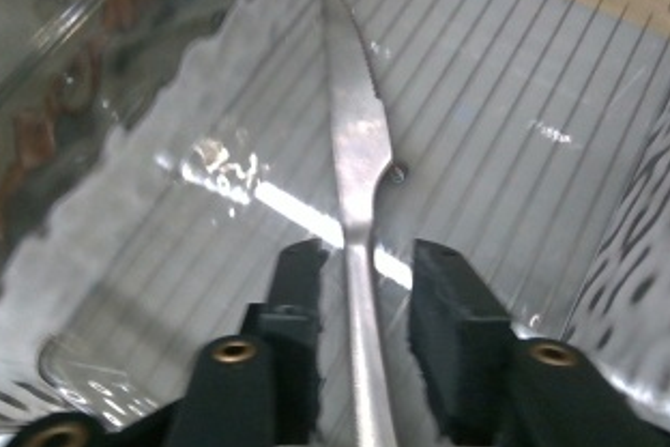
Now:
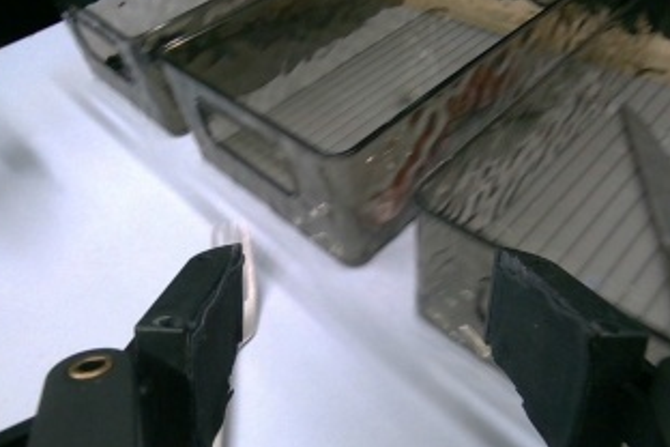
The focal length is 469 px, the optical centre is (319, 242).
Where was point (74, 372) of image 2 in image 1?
on the gripper
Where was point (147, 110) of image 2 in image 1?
out of view
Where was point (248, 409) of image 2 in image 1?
out of view
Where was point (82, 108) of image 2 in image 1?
out of view
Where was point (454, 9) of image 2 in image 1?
out of view
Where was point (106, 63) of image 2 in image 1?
out of view
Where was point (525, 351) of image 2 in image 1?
on the gripper
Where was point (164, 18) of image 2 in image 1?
out of view
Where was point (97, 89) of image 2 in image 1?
out of view
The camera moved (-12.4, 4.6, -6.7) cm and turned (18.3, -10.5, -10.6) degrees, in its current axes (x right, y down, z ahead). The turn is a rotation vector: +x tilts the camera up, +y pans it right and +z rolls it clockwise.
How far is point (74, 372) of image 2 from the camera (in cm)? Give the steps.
Same point in image 1: it moves with the camera, so can't triangulate
Depth ≈ 6.5 cm
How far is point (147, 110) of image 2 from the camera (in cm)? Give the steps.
Same point in image 1: out of view, so can't triangulate
Depth ≈ 35.0 cm
